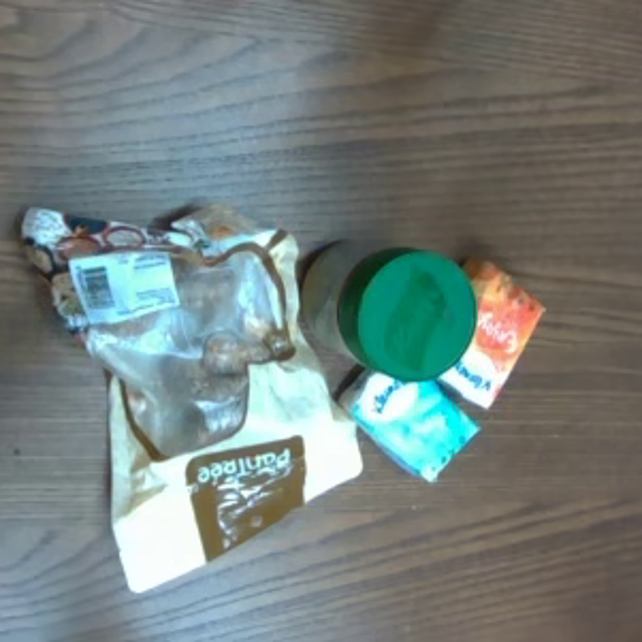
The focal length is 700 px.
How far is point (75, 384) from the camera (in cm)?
38.7
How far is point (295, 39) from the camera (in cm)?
40.0
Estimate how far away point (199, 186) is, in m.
0.394
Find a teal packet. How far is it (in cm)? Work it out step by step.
Position in the image: (416, 425)
Endpoints: (380, 445), (438, 386)
Apparent size = √((438 - 380)² + (445 - 386)²) = 83 px
Real size ≈ 4.9 cm
Depth = focal length × real size / apparent size = 700 × 4.9 / 83 = 41.3 cm
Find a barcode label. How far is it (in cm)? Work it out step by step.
Position in the image: (122, 280)
Endpoints: (79, 294), (171, 274)
Apparent size = √((171 - 79)² + (294 - 274)²) = 94 px
Real size ≈ 4.7 cm
Depth = focal length × real size / apparent size = 700 × 4.7 / 94 = 35.0 cm
